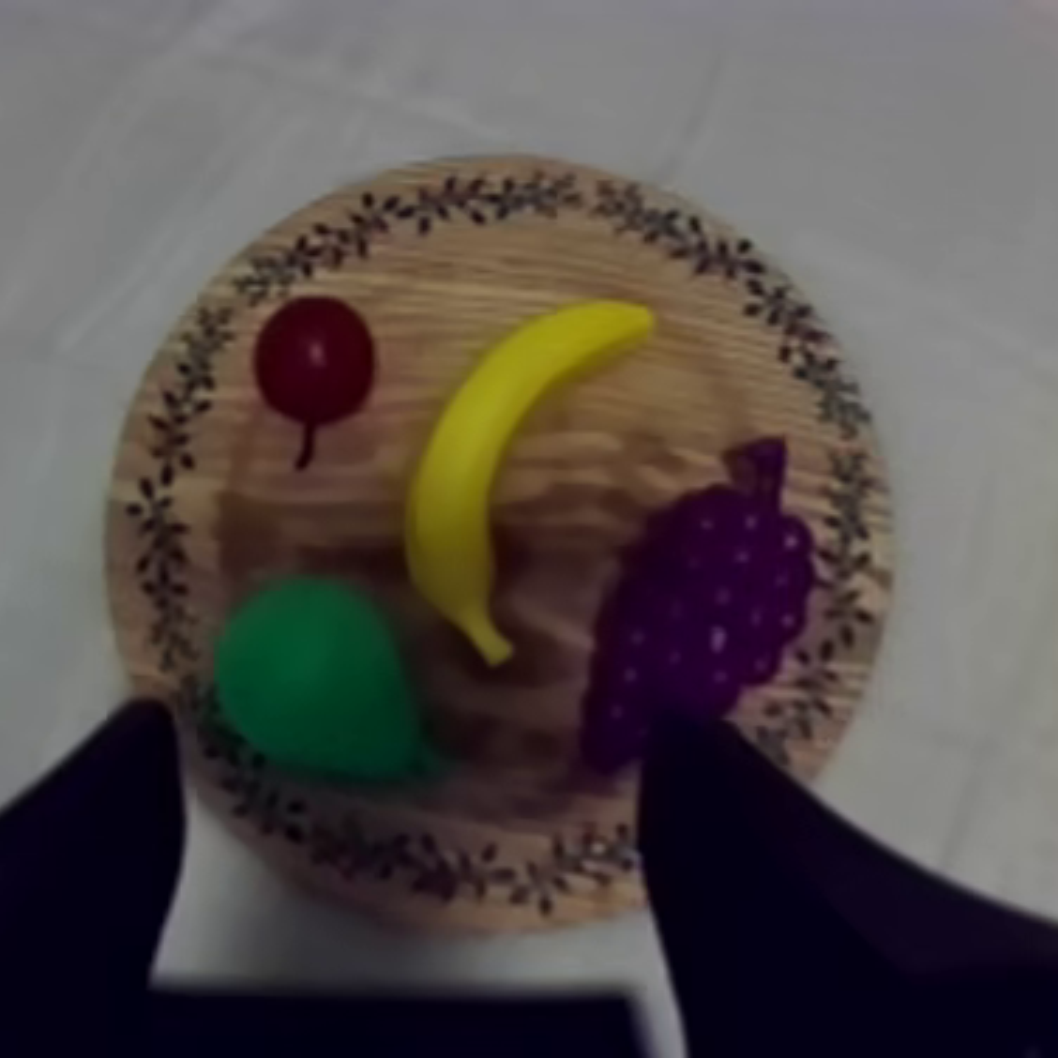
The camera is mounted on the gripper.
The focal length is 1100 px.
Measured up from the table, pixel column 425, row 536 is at 32 mm.
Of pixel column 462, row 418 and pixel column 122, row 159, pixel column 122, row 159 is lower.
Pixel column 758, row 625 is 50 mm above the table.
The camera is 416 mm above the table.
